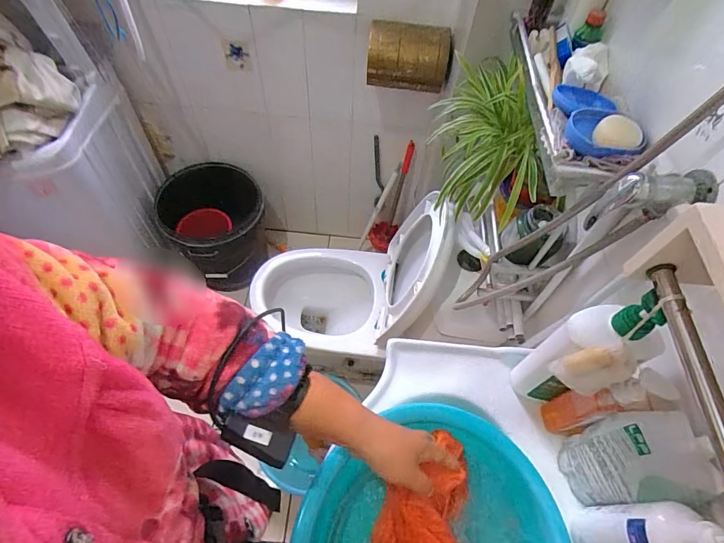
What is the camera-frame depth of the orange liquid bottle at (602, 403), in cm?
51.0
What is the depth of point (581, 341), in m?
0.47
